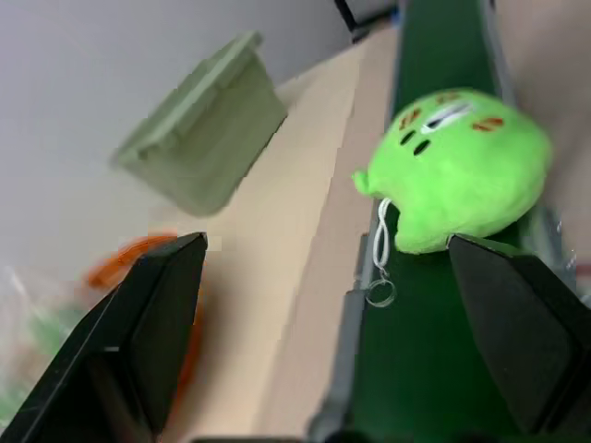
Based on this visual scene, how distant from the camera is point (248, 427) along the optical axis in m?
0.265

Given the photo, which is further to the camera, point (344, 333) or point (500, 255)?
point (344, 333)

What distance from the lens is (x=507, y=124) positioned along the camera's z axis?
17.4cm

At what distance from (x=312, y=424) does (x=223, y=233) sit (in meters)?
0.343

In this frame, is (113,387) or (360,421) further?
(360,421)

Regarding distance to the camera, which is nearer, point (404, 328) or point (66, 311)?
point (404, 328)

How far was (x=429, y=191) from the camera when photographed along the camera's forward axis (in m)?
0.180

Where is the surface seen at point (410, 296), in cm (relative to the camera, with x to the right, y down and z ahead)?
(6.0, 3.8, 19.0)

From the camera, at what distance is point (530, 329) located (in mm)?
70

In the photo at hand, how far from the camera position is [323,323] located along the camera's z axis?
0.949ft

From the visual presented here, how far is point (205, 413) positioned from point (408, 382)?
20.3 cm

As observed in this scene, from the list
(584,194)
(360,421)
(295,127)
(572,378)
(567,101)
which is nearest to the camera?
(572,378)

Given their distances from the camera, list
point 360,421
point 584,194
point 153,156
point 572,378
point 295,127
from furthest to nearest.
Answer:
point 295,127 > point 153,156 > point 584,194 > point 360,421 > point 572,378

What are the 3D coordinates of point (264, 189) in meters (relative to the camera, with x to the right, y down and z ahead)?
(-0.043, -0.048, 0.506)

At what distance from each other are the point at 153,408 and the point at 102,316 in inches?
0.84

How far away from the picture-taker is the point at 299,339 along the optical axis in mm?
293

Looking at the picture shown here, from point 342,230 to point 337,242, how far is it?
0.60 inches

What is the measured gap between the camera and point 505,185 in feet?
0.528

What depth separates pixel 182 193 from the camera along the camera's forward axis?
50.4 centimetres

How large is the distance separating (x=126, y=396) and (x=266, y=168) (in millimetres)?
498

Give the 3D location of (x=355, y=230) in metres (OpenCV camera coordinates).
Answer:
(0.056, 0.006, 0.341)

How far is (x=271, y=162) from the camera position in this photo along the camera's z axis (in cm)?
55.4

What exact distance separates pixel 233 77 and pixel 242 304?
1.131 feet
